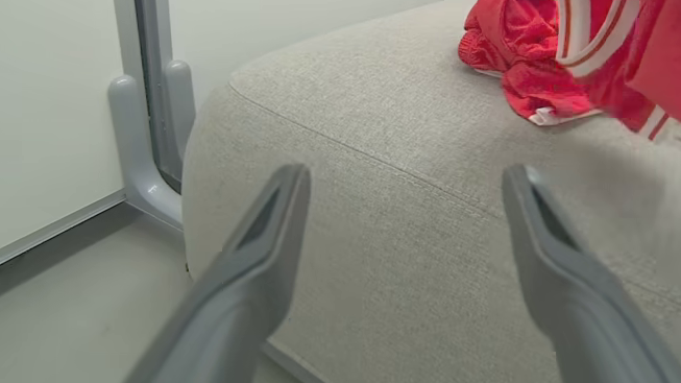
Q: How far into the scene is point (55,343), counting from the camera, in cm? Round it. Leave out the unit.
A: 65
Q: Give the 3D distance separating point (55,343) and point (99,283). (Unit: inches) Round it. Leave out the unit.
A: 4
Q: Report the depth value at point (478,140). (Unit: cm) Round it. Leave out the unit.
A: 36
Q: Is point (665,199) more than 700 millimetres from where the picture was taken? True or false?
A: false
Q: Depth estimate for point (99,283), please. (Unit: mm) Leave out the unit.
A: 723
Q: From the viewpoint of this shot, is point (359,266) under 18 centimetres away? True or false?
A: false
